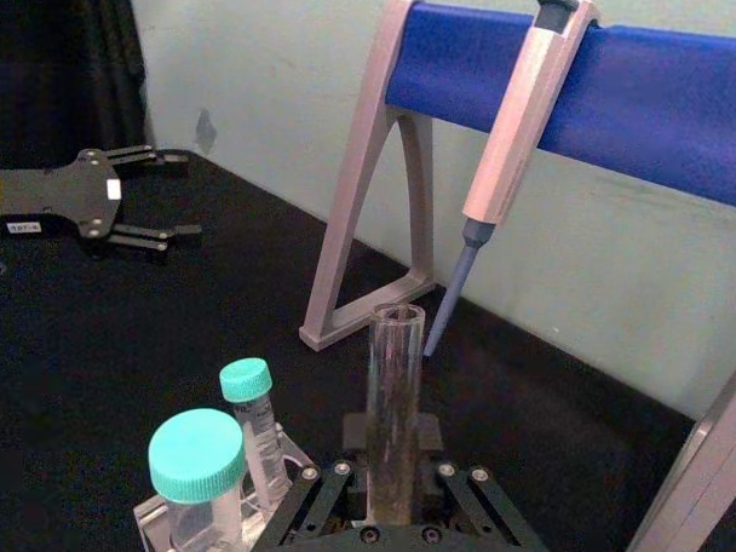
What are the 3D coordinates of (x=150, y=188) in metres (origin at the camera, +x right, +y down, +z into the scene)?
(-0.319, -0.129, 0.698)

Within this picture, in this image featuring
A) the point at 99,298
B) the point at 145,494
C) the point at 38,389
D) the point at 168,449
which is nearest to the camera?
the point at 168,449

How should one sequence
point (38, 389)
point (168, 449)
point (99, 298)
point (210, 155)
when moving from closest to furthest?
point (168, 449) < point (38, 389) < point (99, 298) < point (210, 155)

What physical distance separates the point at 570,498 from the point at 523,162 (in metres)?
0.22

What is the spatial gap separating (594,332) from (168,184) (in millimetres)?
605

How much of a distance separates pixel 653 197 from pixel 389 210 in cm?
27.2

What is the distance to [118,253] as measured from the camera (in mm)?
332

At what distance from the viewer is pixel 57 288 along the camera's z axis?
46.4cm

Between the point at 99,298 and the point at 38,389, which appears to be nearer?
the point at 38,389

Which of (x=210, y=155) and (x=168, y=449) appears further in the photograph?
(x=210, y=155)

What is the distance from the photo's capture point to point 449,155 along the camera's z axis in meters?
0.47

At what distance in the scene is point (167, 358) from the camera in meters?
0.39

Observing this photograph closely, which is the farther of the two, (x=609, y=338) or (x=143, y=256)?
(x=609, y=338)

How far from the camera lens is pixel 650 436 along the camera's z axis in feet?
1.17

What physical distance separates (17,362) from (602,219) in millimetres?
481

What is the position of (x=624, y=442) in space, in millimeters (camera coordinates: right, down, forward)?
(190, 124, 351)

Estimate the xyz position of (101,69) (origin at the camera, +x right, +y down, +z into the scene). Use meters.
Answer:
(-0.463, -0.358, 0.822)

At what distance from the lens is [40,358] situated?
1.251ft

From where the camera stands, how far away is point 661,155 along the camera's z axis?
0.23m

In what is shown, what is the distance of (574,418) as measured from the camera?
36.9cm

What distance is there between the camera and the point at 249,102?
2.198 feet

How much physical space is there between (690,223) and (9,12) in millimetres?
952

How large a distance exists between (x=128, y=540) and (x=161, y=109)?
78.5cm
